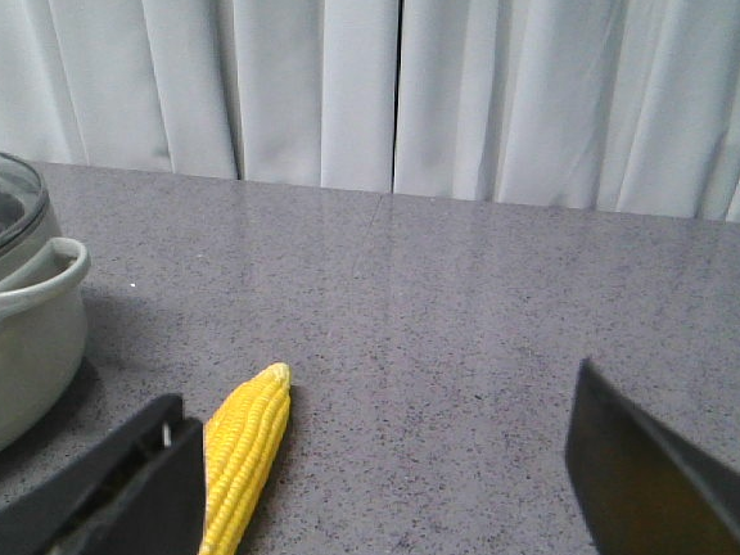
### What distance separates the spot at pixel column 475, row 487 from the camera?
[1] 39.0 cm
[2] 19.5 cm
[1] 39.0 cm

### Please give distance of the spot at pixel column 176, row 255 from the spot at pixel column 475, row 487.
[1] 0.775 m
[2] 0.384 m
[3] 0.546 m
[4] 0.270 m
[2] 0.384 m

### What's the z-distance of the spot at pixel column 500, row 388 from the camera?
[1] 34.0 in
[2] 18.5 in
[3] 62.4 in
[2] 18.5 in

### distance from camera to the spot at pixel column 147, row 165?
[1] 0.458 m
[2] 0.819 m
[2] 0.819 m

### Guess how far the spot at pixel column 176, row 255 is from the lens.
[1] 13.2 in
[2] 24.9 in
[2] 24.9 in

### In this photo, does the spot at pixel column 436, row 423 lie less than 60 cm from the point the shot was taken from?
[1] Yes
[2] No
[1] Yes

